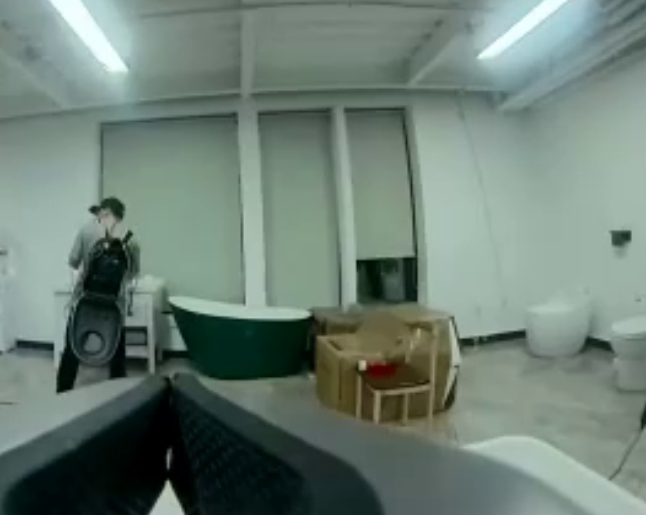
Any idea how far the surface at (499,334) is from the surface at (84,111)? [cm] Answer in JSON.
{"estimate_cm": 524.9}
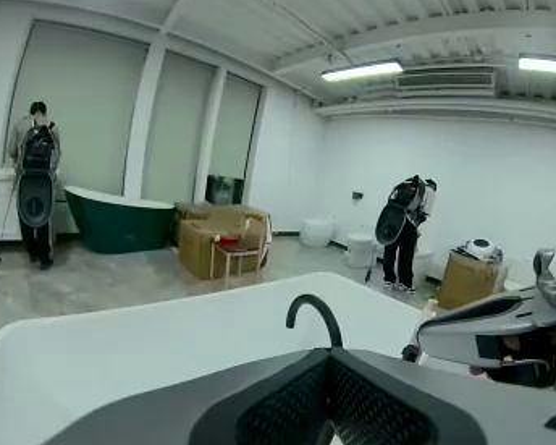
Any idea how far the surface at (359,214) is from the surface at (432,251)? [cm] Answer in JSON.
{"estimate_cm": 146.7}
